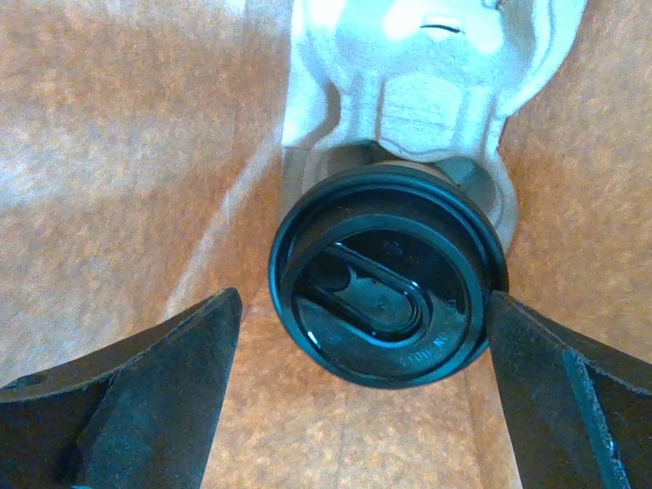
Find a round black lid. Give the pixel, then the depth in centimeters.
(389, 280), 14.9 centimetres
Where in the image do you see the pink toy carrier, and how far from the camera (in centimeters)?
The camera can't see the pink toy carrier from here.
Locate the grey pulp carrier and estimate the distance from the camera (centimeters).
(435, 71), 22.5 centimetres
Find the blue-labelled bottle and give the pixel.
I can't answer that: there isn't a blue-labelled bottle in the photo.
